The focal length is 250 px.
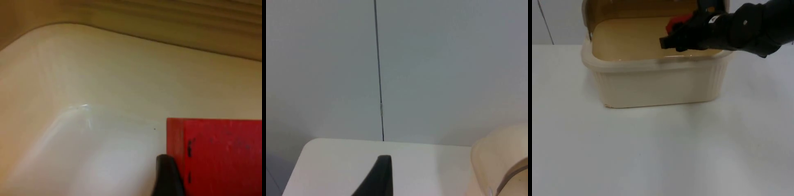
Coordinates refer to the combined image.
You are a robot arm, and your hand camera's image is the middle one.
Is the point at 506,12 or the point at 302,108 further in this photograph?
the point at 302,108

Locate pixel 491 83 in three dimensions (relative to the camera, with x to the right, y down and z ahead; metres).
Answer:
(0.208, -0.043, 0.566)

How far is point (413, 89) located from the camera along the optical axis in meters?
0.593

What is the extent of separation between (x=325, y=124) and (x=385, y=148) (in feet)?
0.579

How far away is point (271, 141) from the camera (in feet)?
2.473

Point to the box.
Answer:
(499, 164)

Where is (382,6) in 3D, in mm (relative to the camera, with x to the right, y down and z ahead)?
(-30, -179, 470)

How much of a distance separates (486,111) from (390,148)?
27.4cm

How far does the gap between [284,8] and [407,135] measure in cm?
42.2

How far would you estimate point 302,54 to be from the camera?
55.0 cm

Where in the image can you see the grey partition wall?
(429, 69)

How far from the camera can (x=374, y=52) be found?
0.533 m

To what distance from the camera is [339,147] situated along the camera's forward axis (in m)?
0.701

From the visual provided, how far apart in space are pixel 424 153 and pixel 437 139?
0.176 ft

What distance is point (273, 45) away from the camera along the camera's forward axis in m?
0.540

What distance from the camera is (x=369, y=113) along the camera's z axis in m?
0.652

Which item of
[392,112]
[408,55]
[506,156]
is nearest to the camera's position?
[506,156]

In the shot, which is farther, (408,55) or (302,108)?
(302,108)

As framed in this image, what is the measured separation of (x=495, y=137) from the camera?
47.5cm
